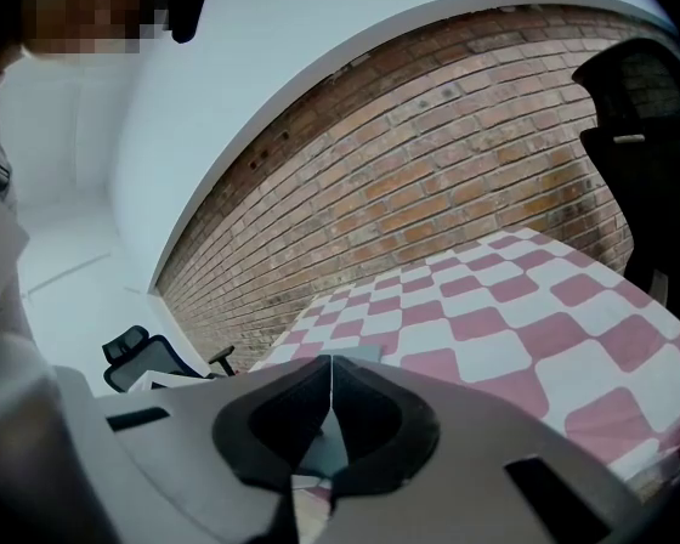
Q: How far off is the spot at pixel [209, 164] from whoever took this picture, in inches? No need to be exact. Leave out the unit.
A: 23
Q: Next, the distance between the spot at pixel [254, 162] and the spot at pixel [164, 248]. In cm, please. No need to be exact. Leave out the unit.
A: 97
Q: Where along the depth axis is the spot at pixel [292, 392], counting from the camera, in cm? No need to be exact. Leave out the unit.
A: 7
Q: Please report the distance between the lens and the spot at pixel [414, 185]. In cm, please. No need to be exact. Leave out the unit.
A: 51
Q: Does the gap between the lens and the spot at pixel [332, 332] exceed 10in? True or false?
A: true
